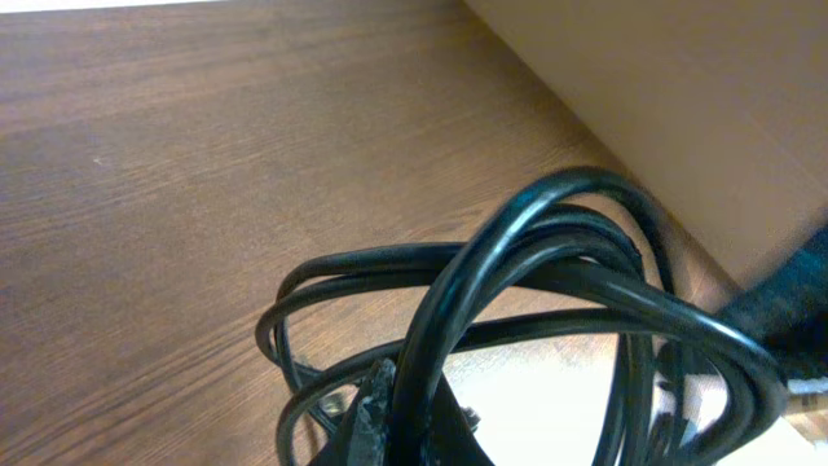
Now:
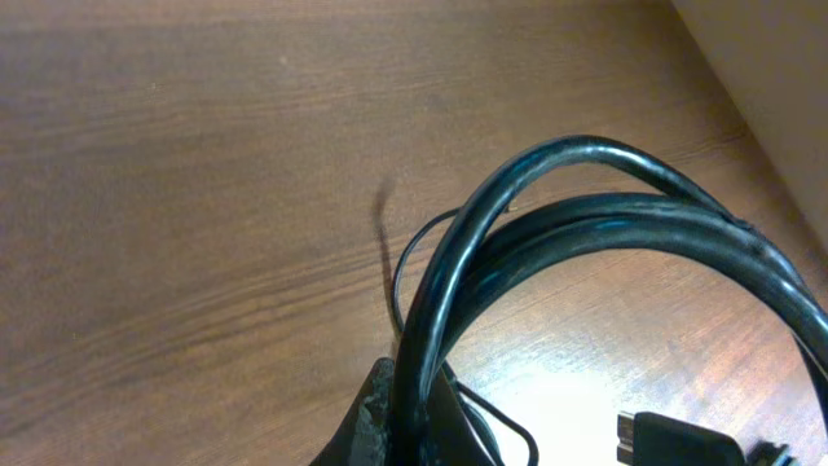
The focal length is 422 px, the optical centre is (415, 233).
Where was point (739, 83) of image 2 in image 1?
[571, 93]
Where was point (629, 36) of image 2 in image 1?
[465, 71]
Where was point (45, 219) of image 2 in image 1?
out of view
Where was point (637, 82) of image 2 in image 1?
[479, 109]
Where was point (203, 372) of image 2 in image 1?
out of view
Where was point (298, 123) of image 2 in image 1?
[121, 221]
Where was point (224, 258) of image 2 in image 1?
[38, 388]
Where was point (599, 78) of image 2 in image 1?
[442, 113]
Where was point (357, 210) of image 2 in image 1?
[201, 296]
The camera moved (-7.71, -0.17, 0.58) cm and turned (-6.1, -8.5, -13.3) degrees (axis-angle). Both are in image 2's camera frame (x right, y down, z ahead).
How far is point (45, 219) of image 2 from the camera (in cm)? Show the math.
In image 1: out of view, so can't triangulate
Depth ≈ 27.6 cm
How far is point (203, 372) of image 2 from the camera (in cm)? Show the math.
In image 1: out of view, so can't triangulate
Depth ≈ 28.2 cm
